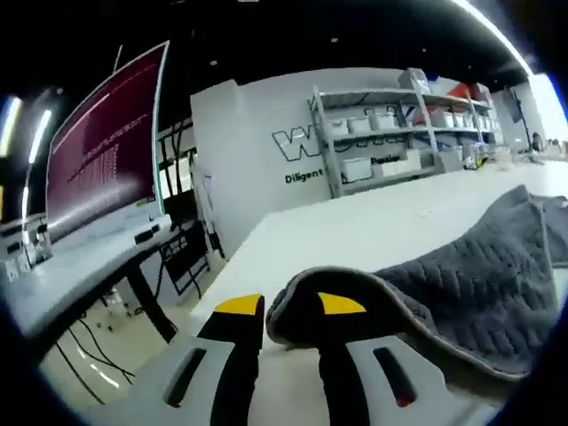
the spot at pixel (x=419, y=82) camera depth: 1.730 m
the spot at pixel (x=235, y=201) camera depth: 2.504 m
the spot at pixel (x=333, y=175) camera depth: 2.401 m
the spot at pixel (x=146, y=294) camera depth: 0.245 m
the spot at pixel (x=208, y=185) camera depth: 2.313 m
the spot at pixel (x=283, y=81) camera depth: 2.347 m
